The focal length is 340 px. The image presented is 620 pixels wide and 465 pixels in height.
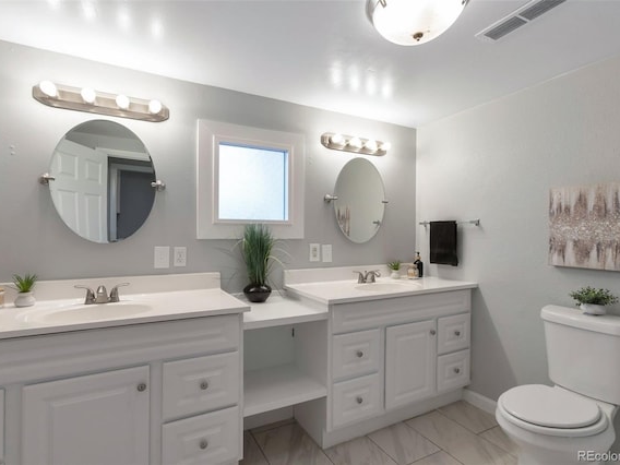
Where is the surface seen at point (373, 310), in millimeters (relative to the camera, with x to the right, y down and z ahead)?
(371, 456, 1983)

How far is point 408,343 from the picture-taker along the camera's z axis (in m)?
2.11

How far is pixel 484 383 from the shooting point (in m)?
2.41

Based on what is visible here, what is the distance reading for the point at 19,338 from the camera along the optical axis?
118 cm

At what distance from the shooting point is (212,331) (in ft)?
4.99

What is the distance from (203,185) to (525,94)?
2104 mm

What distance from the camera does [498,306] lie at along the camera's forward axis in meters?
2.34

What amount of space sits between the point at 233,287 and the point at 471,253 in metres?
1.73

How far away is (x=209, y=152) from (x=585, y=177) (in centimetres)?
216

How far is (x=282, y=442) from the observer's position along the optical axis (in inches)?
77.0

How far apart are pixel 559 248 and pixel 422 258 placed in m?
1.04

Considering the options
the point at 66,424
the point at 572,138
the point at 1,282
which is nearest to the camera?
the point at 66,424

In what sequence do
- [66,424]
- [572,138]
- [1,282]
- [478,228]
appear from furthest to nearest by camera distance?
[478,228] > [572,138] > [1,282] > [66,424]

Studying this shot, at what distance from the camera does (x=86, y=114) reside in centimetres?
176

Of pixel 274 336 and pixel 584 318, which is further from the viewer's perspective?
pixel 274 336

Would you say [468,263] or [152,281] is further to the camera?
[468,263]

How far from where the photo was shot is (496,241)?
7.74 feet

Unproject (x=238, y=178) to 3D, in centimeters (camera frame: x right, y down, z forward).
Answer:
(-47, -35, 219)

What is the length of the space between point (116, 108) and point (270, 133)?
907mm

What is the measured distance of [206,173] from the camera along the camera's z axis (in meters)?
2.05

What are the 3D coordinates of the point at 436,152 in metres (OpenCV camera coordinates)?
(1.03, -0.66, 2.80)

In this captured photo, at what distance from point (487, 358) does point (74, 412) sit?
7.97 ft

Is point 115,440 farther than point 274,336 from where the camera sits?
No
